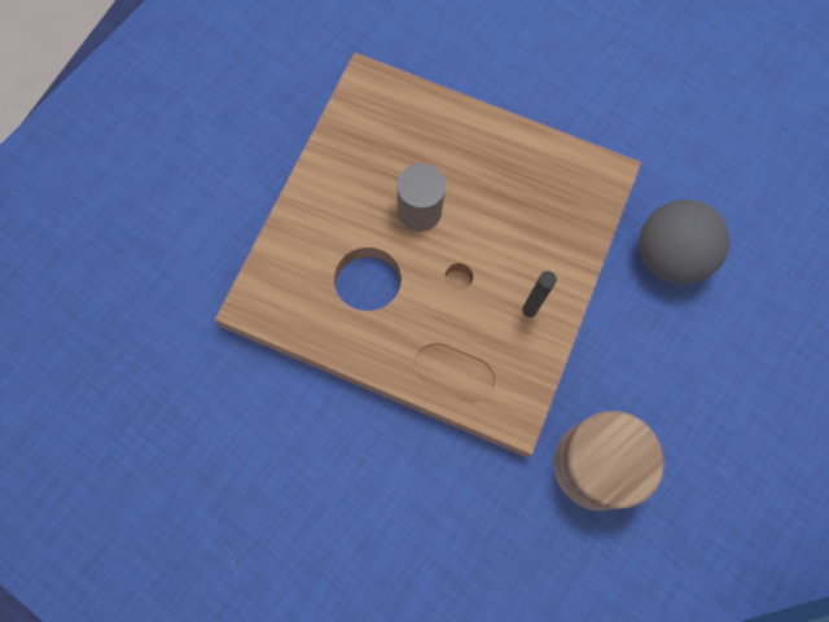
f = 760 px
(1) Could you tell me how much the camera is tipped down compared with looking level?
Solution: 73 degrees
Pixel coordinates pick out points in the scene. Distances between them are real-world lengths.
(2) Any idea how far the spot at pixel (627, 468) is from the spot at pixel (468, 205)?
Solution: 141 mm
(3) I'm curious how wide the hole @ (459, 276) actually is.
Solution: 13 mm
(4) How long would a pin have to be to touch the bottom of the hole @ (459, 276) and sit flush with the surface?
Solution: 10 mm
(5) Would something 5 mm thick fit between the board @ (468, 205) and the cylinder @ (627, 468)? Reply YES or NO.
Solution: YES
